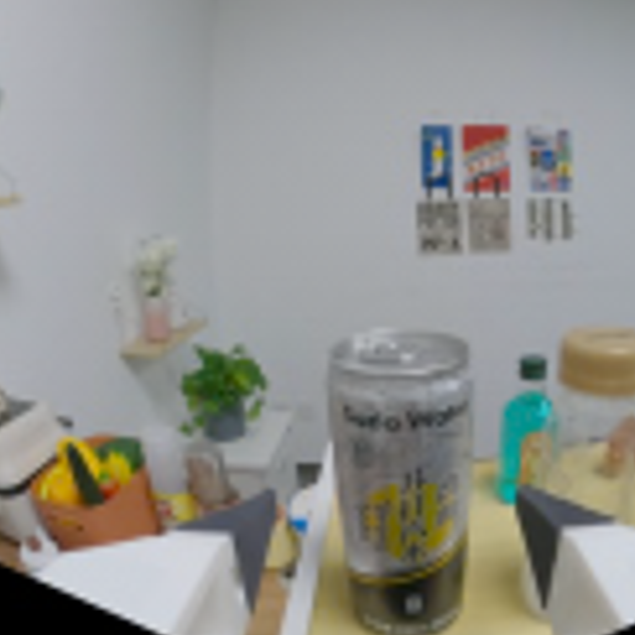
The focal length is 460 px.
- Distance, the can at pixel <403, 481> to the spot at <575, 273>? Roughly is fine.
- 2008 mm
- Can you tell how far the can at pixel <403, 481> is from the camera? Roughly is fine.
- 149 mm
- Is the spot at <377, 569> further back in the scene than the spot at <403, 200>?
- nope
- Find the depth of the spot at <523, 7>. Roughly is fine.
- 1571 mm
- The spot at <304, 502> and the spot at <575, 273>: which is further from the camera?
- the spot at <575, 273>
- Okay, the spot at <283, 366> versus the spot at <491, 575>: which one's closer to the camera?
- the spot at <491, 575>
